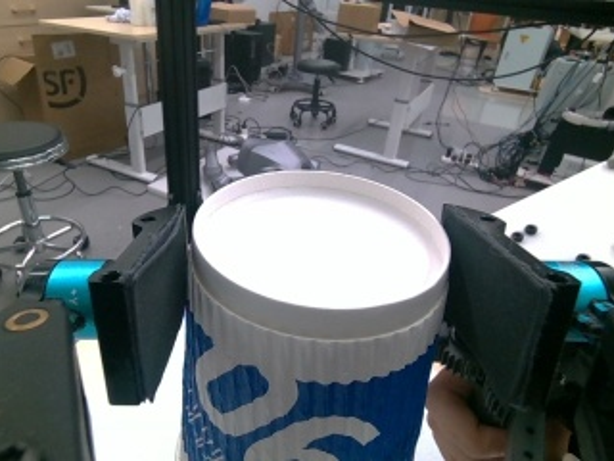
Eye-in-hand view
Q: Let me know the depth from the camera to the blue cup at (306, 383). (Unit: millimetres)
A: 79 mm
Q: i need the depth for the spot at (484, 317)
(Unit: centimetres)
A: 8.9 cm
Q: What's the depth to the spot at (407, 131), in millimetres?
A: 3285 mm
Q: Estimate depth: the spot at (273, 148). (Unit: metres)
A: 2.067 m
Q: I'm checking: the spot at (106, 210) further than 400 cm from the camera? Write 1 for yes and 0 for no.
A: 0
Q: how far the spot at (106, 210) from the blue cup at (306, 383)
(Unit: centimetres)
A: 199.9 cm
